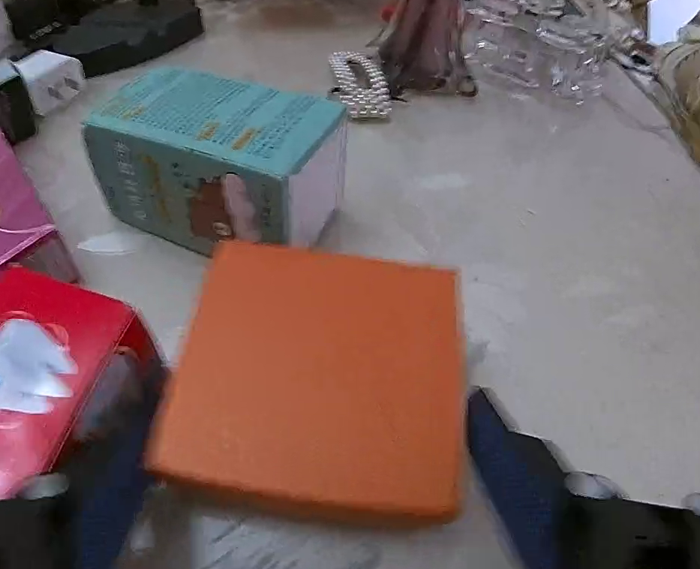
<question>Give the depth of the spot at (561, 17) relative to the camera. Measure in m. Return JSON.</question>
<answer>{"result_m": 0.276}</answer>
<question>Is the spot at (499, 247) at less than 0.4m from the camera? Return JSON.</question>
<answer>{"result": true}</answer>
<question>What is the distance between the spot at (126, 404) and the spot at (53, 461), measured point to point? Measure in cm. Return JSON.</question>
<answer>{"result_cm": 2.5}</answer>
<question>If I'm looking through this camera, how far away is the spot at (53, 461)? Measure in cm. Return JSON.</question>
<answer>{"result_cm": 7.9}</answer>
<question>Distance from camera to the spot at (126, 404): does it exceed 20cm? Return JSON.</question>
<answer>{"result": false}</answer>
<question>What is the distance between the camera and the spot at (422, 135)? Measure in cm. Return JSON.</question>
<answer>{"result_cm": 22.4}</answer>
